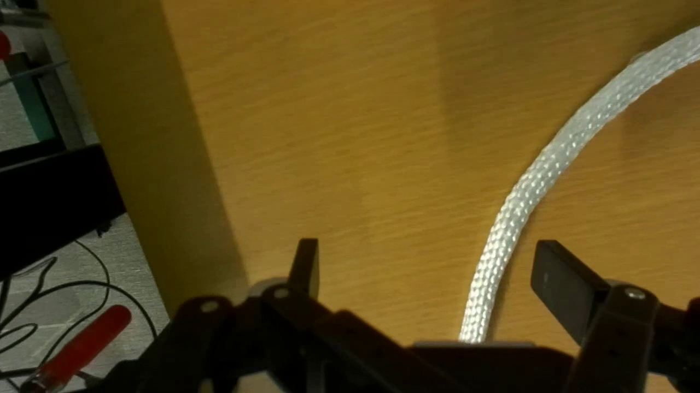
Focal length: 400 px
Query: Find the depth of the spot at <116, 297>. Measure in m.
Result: 1.101
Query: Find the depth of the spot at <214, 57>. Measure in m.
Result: 0.196
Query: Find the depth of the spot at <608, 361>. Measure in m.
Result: 0.081
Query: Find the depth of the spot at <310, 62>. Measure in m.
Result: 0.193
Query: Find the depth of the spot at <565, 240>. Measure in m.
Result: 0.210
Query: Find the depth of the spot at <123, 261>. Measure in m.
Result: 1.070
